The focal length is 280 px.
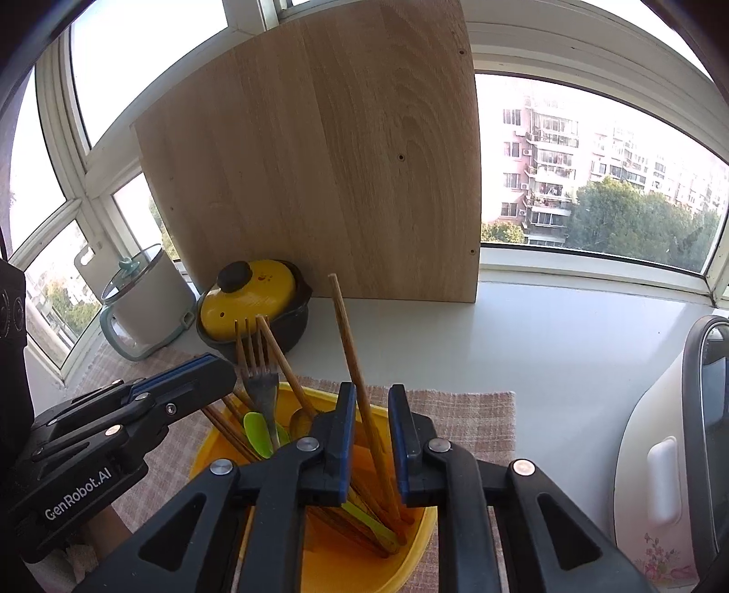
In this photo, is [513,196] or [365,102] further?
[513,196]

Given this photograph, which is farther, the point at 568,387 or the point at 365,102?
the point at 568,387

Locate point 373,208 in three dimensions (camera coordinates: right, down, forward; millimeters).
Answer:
(8, -134, 329)

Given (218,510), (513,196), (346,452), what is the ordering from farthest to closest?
(513,196), (346,452), (218,510)

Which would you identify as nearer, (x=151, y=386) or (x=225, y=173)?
(x=151, y=386)

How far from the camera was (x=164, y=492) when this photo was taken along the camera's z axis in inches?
9.63

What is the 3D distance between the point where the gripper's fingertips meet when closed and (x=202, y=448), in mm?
120

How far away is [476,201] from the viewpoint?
28.6 centimetres

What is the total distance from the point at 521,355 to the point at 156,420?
0.359 metres

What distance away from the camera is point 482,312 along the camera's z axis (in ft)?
1.222

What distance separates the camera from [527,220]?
380 millimetres

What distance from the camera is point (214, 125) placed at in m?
0.277

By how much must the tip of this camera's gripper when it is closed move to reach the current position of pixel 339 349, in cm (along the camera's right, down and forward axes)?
(-3.8, 0.6, 24.2)

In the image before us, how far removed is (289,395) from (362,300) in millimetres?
268

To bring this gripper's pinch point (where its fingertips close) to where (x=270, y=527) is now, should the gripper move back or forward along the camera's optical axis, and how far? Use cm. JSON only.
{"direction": "back", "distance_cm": 8.3}

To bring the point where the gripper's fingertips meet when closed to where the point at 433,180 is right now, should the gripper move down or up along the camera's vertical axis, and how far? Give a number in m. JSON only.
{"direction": "up", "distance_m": 0.191}

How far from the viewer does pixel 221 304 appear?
0.328 meters

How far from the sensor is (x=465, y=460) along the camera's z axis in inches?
2.80

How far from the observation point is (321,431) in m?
0.091

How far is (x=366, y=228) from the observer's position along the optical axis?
13.80 inches

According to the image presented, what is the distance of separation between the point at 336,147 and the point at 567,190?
0.346 m

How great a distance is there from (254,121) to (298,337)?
298 millimetres

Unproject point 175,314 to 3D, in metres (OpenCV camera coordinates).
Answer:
(-0.362, -0.005, 0.441)

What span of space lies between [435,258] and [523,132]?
233 mm

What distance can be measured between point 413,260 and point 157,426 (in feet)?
1.119

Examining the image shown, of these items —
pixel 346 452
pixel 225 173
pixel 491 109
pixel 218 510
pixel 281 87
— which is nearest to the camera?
pixel 218 510

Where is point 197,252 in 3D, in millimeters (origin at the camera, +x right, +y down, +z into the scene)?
(-322, -123, 455)
